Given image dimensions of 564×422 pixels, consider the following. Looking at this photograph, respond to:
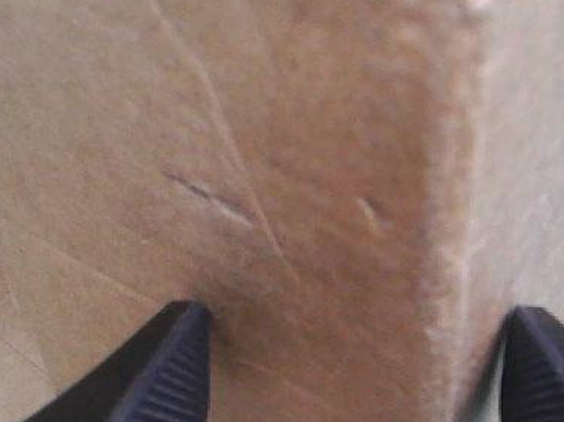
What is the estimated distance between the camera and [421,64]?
0.240 feet

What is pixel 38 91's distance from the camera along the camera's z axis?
126 millimetres

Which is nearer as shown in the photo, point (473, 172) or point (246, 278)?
point (473, 172)

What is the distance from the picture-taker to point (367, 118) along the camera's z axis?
8.2cm

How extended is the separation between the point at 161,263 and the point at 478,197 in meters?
0.064

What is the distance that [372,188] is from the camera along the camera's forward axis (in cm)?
8.7

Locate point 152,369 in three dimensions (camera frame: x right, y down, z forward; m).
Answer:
(-0.016, 0.020, 0.098)

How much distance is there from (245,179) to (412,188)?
0.028m

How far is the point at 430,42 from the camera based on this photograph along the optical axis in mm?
71

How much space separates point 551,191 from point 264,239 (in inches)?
1.69

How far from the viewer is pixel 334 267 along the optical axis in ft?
0.328

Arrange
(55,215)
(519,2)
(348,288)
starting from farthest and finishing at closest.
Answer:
(55,215), (348,288), (519,2)

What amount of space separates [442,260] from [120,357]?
0.044 m

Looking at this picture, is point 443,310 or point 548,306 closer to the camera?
point 443,310

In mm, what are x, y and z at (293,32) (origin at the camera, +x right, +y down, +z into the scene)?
(1, -20, 82)

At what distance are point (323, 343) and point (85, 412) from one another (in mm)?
37

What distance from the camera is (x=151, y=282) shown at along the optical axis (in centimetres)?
13.7

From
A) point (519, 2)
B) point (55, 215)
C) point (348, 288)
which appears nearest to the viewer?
point (519, 2)

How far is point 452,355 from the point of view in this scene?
0.327 ft

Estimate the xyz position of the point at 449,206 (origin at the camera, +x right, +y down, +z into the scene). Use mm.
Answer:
(19, 0, 83)

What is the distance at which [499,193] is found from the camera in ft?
0.293
